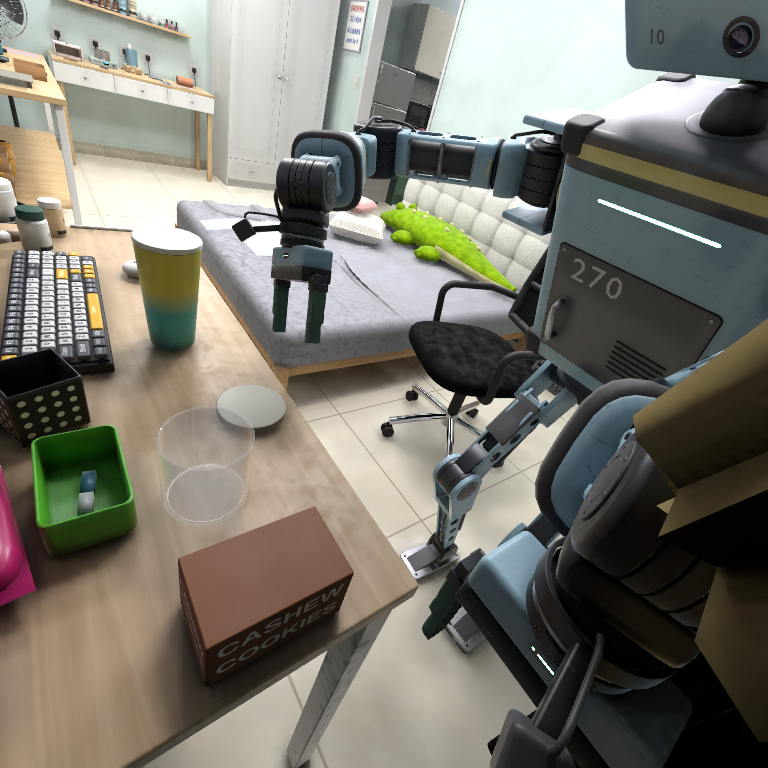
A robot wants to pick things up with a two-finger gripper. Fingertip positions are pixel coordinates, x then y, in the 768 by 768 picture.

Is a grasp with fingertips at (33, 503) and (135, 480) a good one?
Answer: Yes

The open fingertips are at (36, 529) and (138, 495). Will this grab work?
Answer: Yes

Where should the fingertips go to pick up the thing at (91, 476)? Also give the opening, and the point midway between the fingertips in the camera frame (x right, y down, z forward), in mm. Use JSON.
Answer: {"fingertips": [[34, 520], [134, 482]], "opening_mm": 90, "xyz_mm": [-317, 125, 433]}

